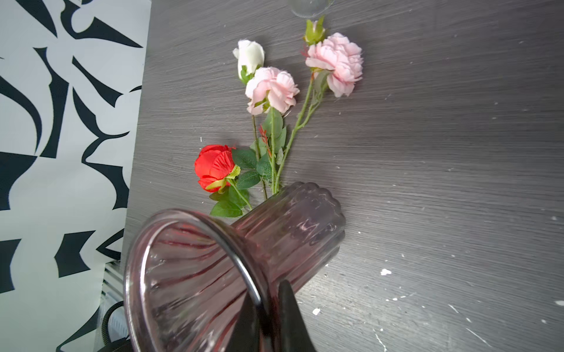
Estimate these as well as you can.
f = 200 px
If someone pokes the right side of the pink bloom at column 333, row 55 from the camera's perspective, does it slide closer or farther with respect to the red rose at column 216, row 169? closer
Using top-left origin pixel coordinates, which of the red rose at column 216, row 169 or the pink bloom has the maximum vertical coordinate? the red rose
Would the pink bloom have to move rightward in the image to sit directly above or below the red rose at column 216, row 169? no
